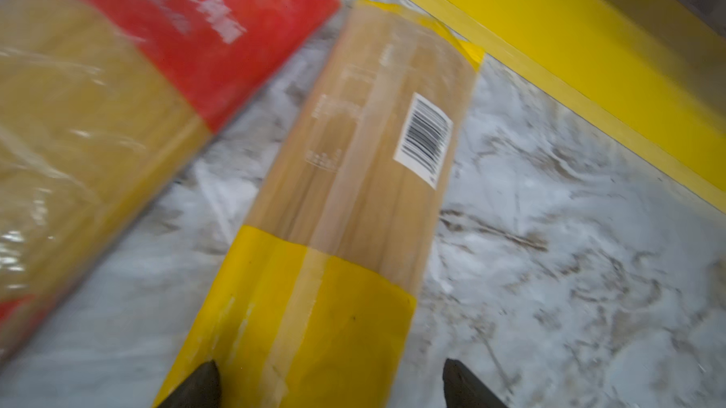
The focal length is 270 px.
Need the left-right offset of the yellow-ended pack @ x=363, y=180 wrt the fingertips.
=> right 1.4 cm
What vertical offset, in the gripper frame, lies between the yellow-ended pack @ x=363, y=180 and the gripper's approach axis?
A) up 5.3 cm
B) down 5.3 cm
=> A
